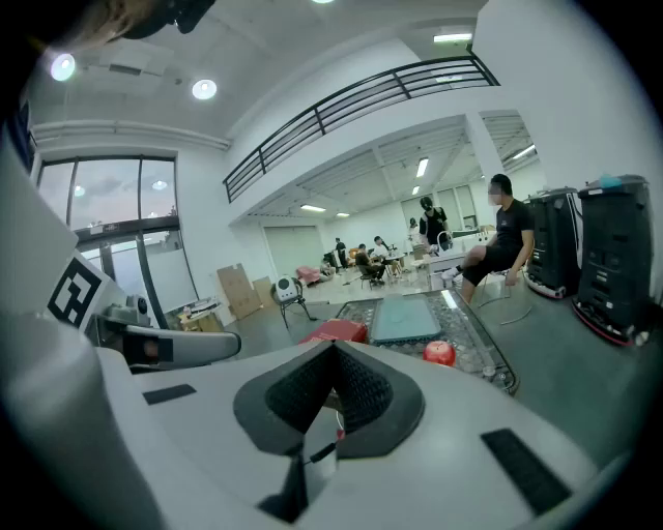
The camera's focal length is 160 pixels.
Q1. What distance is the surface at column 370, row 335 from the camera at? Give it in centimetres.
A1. Approx. 55.8 centimetres

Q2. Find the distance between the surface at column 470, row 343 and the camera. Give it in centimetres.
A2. Approx. 34.5 centimetres

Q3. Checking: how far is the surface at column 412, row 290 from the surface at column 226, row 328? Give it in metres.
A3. Approx. 3.939 metres

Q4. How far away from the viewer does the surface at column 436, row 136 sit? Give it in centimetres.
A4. Approx. 216.9 centimetres

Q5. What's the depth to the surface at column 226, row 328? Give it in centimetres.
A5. Approx. 279.2 centimetres

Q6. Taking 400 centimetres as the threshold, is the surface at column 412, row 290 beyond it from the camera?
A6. Nope

